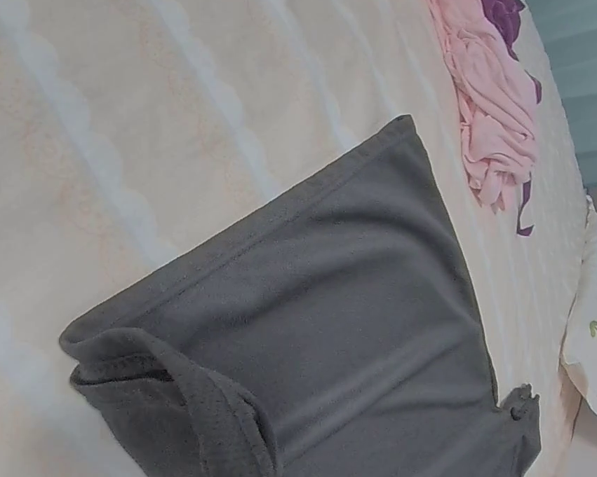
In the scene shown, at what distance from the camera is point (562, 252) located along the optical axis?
2.373 ft

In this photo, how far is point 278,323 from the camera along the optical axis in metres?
0.191

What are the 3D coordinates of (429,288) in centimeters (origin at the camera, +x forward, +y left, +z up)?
(29.9, -11.0, -3.9)

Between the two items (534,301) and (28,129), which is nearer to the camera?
(28,129)

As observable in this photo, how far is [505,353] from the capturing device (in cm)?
44.4

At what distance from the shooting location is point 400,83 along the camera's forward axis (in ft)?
1.033

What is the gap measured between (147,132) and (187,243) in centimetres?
5.7

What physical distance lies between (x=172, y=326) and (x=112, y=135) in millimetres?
92

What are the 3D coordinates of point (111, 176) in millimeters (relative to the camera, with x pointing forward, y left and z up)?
(149, 82, 30)

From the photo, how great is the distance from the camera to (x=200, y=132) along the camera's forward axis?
0.183 m

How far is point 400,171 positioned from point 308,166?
8.7 cm

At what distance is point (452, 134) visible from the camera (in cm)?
37.4

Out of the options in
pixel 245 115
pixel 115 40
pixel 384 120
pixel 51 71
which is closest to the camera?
pixel 51 71

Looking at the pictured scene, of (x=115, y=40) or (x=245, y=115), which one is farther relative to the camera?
(x=245, y=115)

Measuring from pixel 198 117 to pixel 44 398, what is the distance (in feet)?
0.499

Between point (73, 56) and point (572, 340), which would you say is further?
point (572, 340)

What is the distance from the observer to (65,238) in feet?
0.433

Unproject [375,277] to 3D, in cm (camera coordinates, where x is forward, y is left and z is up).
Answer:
(25.2, -5.4, -2.6)

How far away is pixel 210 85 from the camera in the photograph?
7.46 inches

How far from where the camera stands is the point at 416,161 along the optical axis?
0.951 ft

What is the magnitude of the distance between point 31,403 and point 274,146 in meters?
0.182

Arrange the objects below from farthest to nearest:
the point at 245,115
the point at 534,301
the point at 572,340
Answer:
the point at 572,340
the point at 534,301
the point at 245,115

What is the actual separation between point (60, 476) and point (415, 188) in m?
0.298
